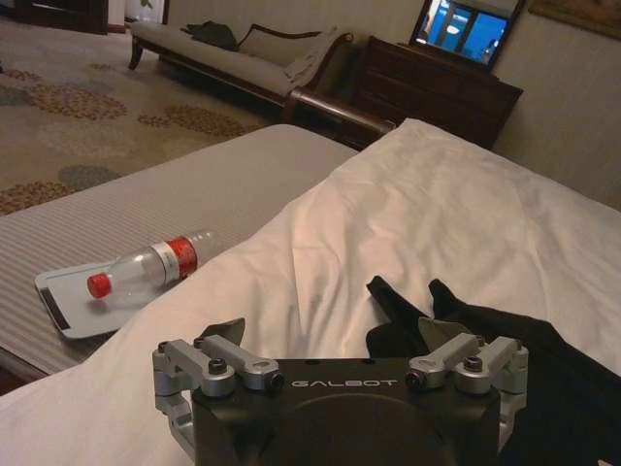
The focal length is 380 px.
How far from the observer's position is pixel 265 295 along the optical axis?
37.2 centimetres

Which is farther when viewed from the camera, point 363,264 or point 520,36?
point 520,36

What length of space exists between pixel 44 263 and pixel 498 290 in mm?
665

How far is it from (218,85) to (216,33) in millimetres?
437

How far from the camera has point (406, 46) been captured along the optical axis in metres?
2.859

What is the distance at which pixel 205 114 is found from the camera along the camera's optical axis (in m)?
2.752

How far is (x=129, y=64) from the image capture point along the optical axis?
3128 millimetres

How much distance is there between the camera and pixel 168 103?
8.881 feet

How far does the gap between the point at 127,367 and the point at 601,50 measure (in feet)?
11.448

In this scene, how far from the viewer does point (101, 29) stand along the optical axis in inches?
146.94

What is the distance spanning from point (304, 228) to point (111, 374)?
1.080 feet

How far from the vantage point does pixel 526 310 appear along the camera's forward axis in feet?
1.699

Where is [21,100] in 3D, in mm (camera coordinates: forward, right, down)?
(2034, -1537, -730)

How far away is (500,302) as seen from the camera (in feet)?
1.703

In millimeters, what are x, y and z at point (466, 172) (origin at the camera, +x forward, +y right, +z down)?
(1056, 428, -180)

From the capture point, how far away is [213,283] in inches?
14.38

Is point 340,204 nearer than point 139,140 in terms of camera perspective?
Yes

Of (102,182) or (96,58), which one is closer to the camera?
(102,182)

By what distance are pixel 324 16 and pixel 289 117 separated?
1.965m

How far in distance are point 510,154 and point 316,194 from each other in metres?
2.928

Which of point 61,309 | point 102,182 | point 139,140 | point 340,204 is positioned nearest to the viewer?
point 61,309

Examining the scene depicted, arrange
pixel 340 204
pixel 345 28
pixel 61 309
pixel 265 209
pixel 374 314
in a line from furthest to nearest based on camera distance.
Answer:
pixel 345 28, pixel 265 209, pixel 340 204, pixel 61 309, pixel 374 314

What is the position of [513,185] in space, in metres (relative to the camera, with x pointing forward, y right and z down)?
(1.082, 0.574, -0.146)
